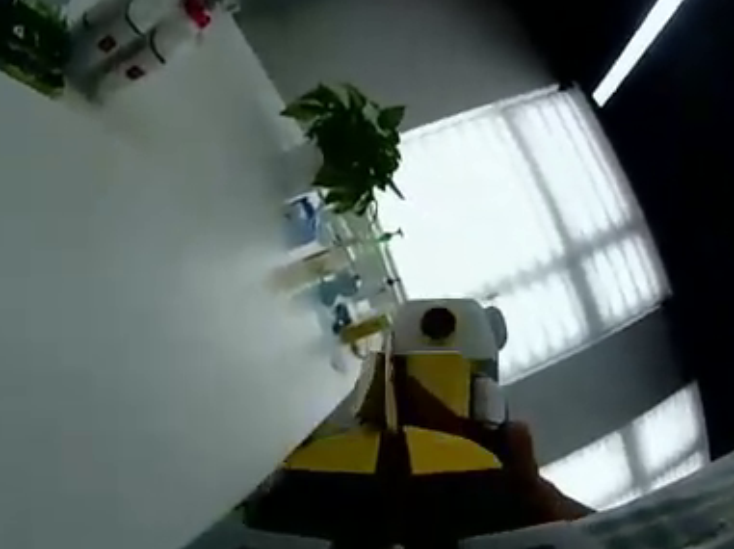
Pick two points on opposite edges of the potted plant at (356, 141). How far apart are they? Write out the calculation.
True size ≈ 31.8 cm
Edges: (333, 88), (377, 189)
Size in pixels = √((377 − 333)² + (189 − 88)²) = 110 px
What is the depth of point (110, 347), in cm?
23.5
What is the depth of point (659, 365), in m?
2.360
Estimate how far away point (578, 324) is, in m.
2.418
